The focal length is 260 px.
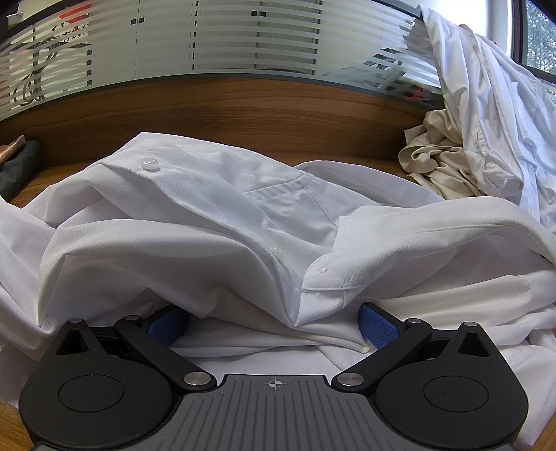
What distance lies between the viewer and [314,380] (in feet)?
0.187

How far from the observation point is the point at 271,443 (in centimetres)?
3.8

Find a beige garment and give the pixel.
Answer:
(438, 160)

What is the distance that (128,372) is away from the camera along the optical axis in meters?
0.052

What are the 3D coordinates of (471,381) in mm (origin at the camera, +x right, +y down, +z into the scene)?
(49, 36, 45)

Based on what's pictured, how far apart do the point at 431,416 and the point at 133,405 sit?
0.066 m

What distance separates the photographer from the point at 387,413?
4.3 centimetres

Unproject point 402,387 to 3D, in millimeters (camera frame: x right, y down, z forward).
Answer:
(29, 36, 50)

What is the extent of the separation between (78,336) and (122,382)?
0.035 metres

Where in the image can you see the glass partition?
(222, 38)

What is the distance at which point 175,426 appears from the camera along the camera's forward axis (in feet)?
0.128

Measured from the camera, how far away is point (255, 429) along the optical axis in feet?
0.134

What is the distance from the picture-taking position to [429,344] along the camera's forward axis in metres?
0.076

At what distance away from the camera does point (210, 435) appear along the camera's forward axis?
0.125 feet

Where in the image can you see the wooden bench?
[42, 180]

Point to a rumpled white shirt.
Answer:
(215,222)

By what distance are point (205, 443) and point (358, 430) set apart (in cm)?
3.0
